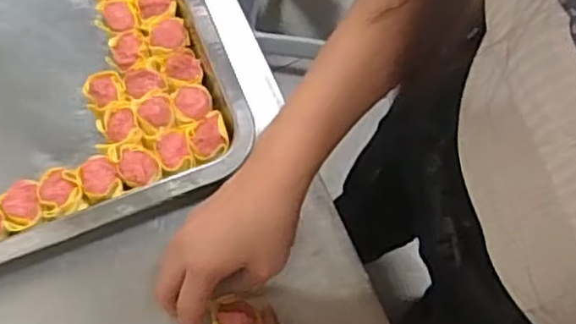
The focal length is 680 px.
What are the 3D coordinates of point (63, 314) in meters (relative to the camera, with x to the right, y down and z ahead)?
(-0.169, 0.115, 0.499)

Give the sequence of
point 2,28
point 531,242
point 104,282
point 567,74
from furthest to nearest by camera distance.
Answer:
point 2,28
point 104,282
point 531,242
point 567,74

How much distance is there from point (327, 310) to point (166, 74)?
0.715 ft

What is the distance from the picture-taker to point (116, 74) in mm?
521

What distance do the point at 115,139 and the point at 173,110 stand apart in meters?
0.050

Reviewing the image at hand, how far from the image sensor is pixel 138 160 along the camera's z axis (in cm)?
49.8

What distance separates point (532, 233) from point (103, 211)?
29.0 centimetres

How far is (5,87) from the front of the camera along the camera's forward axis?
0.548 m

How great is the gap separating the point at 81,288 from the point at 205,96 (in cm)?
17.5

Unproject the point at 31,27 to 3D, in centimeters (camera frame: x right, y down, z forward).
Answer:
(-21.7, -11.4, 56.2)

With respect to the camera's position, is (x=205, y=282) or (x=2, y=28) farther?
(x=2, y=28)

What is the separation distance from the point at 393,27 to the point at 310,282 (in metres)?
0.215

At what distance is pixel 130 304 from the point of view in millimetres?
501

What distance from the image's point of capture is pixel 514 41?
238 millimetres

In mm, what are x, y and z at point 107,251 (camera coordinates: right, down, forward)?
(-139, 69, 513)

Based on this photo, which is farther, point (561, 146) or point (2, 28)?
point (2, 28)

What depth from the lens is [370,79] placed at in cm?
40.2

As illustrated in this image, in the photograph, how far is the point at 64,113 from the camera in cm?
54.8

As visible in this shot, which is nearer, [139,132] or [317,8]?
[139,132]

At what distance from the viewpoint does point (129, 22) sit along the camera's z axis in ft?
1.751

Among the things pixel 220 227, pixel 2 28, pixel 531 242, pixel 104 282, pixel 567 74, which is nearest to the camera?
pixel 567 74

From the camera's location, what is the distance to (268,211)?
42.1 centimetres

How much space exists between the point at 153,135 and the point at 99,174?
0.164 feet
